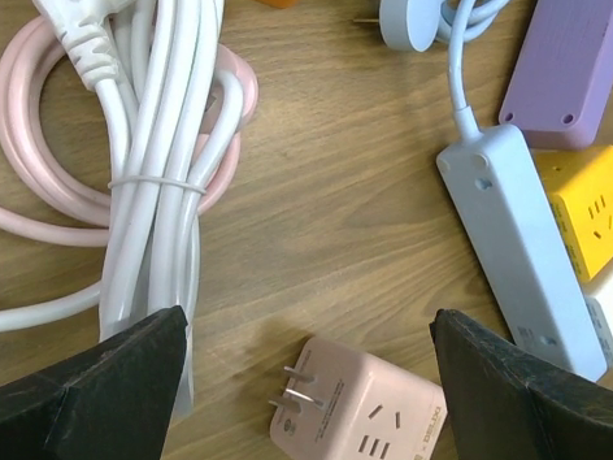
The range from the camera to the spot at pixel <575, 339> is 29 centimeters.
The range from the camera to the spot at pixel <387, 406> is 21 centimeters.
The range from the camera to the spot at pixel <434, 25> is 26 centimeters.
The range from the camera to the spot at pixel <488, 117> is 32 centimeters.
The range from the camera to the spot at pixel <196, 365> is 23 centimeters.
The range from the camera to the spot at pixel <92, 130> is 21 centimeters.
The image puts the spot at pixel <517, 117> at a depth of 30 centimeters.
